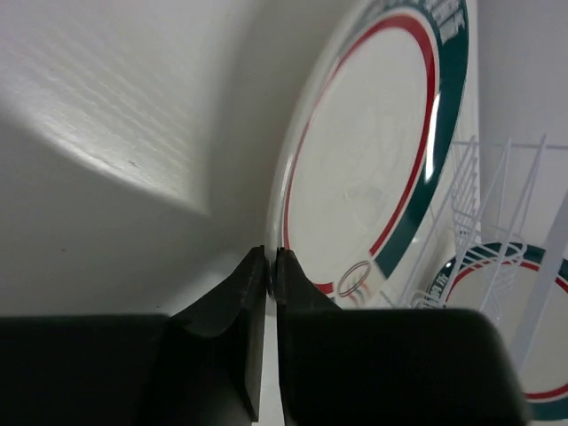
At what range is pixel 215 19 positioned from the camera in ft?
0.365

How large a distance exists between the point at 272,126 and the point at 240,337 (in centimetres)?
10.2

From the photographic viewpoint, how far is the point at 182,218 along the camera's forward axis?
4.95 inches

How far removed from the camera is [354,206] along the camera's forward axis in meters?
0.219

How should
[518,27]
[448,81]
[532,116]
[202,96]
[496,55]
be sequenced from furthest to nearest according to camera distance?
[532,116] → [496,55] → [518,27] → [448,81] → [202,96]

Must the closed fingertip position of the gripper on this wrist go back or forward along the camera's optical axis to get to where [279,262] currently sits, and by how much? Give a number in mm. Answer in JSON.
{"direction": "back", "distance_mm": 25}

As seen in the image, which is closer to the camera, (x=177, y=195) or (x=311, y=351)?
(x=311, y=351)

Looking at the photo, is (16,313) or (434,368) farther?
(16,313)

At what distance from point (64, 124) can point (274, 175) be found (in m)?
0.086

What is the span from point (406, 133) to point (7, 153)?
0.221 m

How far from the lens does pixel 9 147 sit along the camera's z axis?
0.081 meters

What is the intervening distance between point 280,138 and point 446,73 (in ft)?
0.522

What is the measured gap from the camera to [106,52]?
9.0 centimetres

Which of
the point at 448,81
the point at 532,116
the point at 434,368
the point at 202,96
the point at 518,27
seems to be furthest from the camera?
the point at 532,116

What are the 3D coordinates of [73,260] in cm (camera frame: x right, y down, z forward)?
(-6.2, 1.4, 10.0)

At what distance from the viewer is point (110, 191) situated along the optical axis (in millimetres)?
102

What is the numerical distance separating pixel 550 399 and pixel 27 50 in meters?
0.524

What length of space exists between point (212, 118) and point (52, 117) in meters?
0.049

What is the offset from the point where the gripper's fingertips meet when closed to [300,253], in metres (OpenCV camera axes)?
(0.014, 0.003, 0.039)

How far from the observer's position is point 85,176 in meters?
0.096

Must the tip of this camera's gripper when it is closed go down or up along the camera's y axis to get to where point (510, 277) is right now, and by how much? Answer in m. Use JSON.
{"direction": "down", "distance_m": 0.063}

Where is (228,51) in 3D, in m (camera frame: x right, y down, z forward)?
(-0.020, -0.056, 0.119)

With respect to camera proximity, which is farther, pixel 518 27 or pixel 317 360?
pixel 518 27

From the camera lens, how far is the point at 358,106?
189mm

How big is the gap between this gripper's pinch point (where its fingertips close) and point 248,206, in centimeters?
2.4

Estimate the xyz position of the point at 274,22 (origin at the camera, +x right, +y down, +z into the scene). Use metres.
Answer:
(-0.005, -0.072, 0.131)

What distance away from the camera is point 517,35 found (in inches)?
14.80
